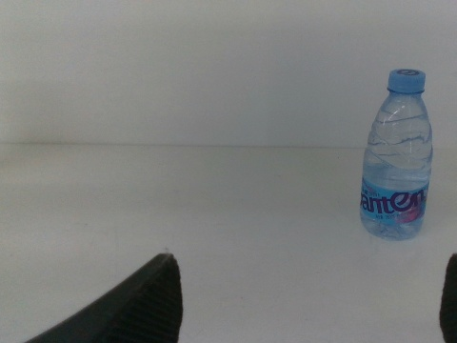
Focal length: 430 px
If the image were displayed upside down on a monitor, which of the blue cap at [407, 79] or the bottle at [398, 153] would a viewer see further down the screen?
the blue cap

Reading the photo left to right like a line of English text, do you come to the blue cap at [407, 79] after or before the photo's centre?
after

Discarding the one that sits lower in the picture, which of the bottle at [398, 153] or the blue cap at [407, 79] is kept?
the blue cap

